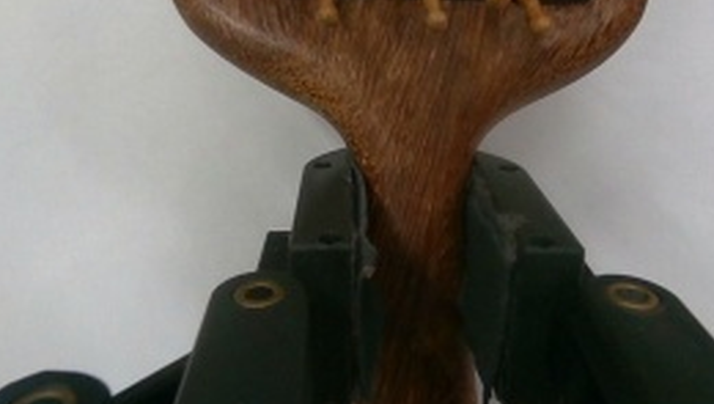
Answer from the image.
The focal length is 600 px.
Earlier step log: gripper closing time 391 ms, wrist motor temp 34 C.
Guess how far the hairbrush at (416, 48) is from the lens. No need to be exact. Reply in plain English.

8 centimeters or so.

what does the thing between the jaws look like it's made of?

It looks like wood, with a visible brown grain.

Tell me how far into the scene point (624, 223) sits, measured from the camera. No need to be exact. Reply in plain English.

The camera is 15 centimeters from point (624, 223).

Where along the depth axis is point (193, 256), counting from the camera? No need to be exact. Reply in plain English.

That's 15 centimeters.

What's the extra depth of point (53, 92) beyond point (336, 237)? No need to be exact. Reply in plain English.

My estimate is 9 centimeters.

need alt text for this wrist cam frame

A two-jawed gripper closed around the handle of a brown brush against a plain pale background.

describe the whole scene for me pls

Two dark gripper jaws come up from the bottom of the frame on either side of a brown, wood-grained handle. The handle widens toward the top, where a few light tan pegs or bristles with rounded tips stick out. The background is a plain whitish-grey surface.

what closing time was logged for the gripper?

The logged gripper closing time was 391 ms.

